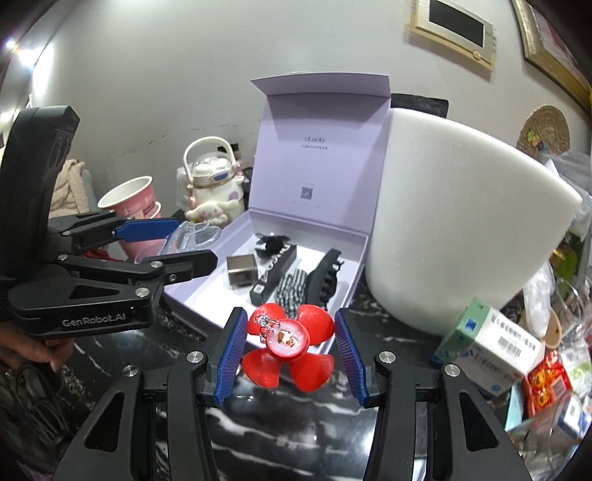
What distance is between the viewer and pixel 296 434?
175 mm

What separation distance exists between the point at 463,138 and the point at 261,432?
1.089 feet

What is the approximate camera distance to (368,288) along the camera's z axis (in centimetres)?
32.7

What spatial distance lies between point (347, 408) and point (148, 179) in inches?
15.02

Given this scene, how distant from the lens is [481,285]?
17.3 centimetres

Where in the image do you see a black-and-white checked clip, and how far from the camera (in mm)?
(292,289), 294 mm

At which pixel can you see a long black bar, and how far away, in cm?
[274,270], 32.6 cm

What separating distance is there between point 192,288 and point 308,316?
0.265 meters

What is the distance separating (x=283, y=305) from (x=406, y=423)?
0.793ft

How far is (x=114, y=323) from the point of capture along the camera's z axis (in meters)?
0.078

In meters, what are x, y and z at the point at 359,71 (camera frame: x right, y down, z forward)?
(0.155, -0.414, 0.384)

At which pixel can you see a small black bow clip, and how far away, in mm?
(272, 242), 367 mm

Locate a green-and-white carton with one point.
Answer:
(485, 348)

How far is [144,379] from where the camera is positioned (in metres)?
0.061

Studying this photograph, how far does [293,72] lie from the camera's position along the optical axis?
408 mm

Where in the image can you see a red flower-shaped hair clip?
(289, 348)

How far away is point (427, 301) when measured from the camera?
0.234m

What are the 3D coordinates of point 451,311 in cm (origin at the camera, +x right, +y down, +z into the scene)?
(18.9, 7.0, 21.5)

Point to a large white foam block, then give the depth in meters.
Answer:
(451, 229), 0.181 meters

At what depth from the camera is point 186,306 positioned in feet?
0.794

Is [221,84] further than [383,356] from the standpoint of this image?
Yes

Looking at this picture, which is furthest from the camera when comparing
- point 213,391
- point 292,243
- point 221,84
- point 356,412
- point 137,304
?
point 221,84
